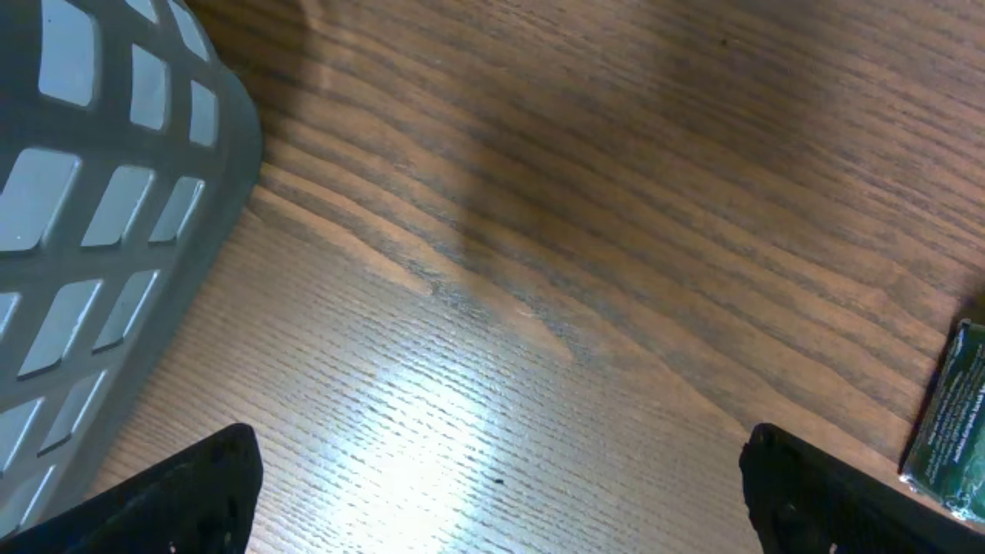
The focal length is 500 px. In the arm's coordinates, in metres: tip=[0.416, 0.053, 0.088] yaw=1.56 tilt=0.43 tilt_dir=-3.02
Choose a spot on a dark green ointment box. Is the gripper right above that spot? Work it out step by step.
Dark green ointment box: pixel (945, 460)
Going straight down, the gripper lands at: (510, 357)
Gap right in the image ≈ 0.151 m
Gap up in the image ≈ -0.031 m
Image right, in the arm's axes = (cos(yaw), sin(yaw)) = (cos(1.56), sin(1.56)) = (0.011, 1.000)
Image up, in the arm's axes = (-sin(yaw), cos(yaw)) = (-1.000, 0.011)
Move = gap right * image right + gap up * image up = 0.151 * (0.011, 1.000) + (-0.031) * (-1.000, 0.011) = (0.033, 0.151) m
Target = tip + move = (0.416, 0.053) + (0.033, 0.151) = (0.449, 0.204) m
Distance to move = sqrt(0.033^2 + 0.151^2) = 0.155 m
Lined up (within 0.02 m)? 0.155 >= 0.02, so no
